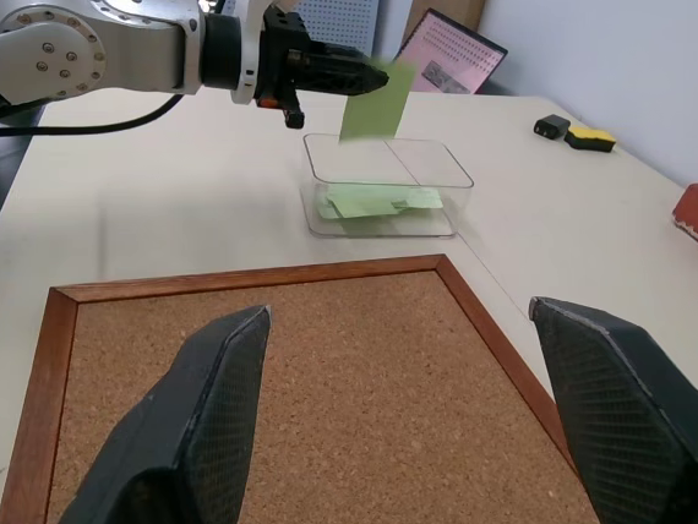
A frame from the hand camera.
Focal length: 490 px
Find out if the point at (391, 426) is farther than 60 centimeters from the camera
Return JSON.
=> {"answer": false}
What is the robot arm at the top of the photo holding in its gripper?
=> A green paper note
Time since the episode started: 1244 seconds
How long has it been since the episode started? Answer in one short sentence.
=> It has been 1244 seconds since the episode started.
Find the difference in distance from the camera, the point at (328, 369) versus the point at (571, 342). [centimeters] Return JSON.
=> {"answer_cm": 23.2}
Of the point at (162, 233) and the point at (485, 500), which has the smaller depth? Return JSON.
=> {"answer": "point at (485, 500)"}
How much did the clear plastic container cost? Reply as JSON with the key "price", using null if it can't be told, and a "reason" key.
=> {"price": null, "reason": "The photo doesn't show what the container cost."}
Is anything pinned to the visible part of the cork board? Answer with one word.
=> No
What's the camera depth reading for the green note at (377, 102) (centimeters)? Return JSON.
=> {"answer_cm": 42.4}
